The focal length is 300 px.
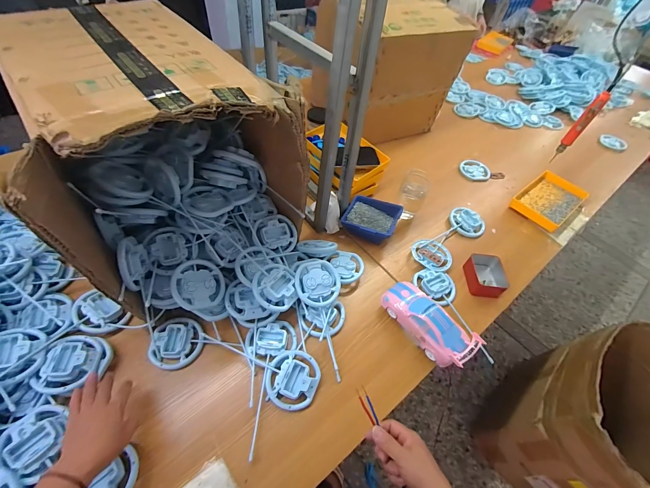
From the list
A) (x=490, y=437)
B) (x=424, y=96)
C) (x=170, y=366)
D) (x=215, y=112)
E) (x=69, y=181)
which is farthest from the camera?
(x=490, y=437)

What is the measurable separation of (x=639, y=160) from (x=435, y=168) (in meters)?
0.75

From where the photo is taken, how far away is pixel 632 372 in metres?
0.97

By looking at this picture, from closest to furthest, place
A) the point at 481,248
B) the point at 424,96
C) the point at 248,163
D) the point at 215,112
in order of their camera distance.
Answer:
the point at 215,112 → the point at 248,163 → the point at 481,248 → the point at 424,96

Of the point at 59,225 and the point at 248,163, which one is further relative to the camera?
the point at 248,163

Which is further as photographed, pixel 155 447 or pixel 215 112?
pixel 155 447

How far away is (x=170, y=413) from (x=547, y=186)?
1163mm

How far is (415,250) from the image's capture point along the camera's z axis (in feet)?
2.55

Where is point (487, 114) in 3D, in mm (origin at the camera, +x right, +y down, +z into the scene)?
(654, -521, 1217)

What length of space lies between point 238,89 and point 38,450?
0.64m

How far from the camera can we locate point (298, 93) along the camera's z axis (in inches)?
19.32

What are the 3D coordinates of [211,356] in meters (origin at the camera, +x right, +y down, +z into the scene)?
(-0.235, 0.231, 0.622)

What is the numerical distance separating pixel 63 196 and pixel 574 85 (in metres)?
1.80

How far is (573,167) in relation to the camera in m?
1.10

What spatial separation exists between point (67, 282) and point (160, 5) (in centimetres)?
64.1

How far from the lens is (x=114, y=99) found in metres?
0.41

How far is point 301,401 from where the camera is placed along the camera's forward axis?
0.57m

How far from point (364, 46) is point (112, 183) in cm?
48.8

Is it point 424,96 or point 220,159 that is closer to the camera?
point 220,159

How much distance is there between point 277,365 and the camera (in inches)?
23.39

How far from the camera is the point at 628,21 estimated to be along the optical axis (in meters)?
1.47

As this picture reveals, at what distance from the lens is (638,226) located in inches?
64.84

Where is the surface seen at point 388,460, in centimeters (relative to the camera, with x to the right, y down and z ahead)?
(8.9, 30.5, 42.7)
